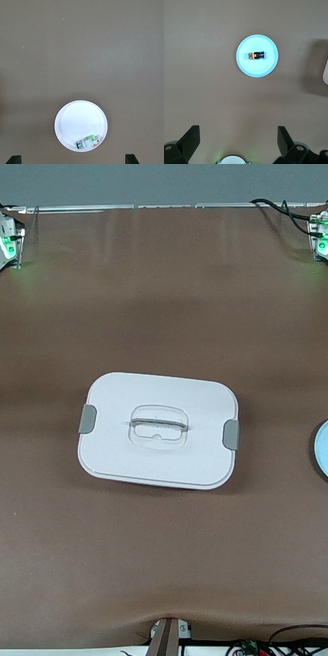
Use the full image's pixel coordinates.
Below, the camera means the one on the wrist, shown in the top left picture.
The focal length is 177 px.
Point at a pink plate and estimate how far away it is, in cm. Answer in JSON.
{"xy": [75, 118], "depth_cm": 62.4}
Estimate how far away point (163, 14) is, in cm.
58.1
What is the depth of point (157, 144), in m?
0.63
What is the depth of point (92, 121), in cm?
62.4
